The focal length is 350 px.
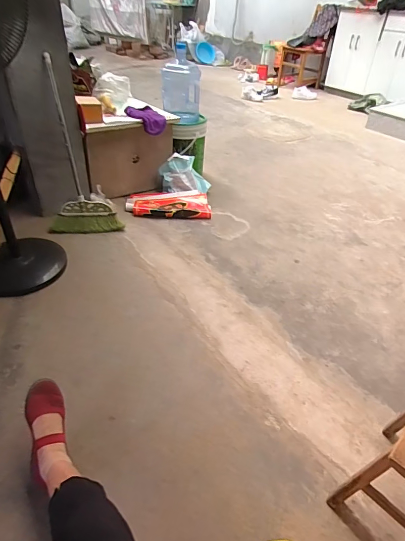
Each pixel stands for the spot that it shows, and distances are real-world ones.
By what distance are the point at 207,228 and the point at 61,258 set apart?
78.0 cm

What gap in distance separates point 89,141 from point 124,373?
125.6cm

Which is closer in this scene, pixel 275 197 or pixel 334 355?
pixel 334 355

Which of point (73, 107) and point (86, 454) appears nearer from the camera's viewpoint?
point (86, 454)

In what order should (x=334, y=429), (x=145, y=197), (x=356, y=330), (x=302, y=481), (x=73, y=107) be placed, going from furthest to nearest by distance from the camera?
(x=145, y=197)
(x=73, y=107)
(x=356, y=330)
(x=334, y=429)
(x=302, y=481)

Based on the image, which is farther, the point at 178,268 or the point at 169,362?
the point at 178,268

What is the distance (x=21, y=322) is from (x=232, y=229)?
1137 millimetres

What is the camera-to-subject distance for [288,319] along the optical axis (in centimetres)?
145.0

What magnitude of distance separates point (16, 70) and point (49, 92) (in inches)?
5.31

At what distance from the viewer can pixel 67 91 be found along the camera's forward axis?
158.0 centimetres

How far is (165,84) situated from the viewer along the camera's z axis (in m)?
2.098

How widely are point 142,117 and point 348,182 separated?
1500mm

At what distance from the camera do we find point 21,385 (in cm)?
114.4

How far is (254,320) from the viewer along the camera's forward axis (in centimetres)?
142.5

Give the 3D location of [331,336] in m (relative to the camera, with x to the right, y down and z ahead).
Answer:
(0.497, 0.256, 1.361)

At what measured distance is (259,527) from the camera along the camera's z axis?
84.1 cm

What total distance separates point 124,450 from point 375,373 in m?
0.866

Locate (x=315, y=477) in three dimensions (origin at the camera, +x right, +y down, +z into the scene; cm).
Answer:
(29.8, 54.5, 93.2)

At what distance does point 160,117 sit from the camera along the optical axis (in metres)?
2.005

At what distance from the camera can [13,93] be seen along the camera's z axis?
4.757ft

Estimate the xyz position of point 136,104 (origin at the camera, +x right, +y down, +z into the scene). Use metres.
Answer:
(-0.390, -0.970, 2.070)

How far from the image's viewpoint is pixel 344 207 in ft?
7.402

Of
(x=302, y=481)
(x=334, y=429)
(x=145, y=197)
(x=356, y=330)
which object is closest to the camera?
(x=302, y=481)
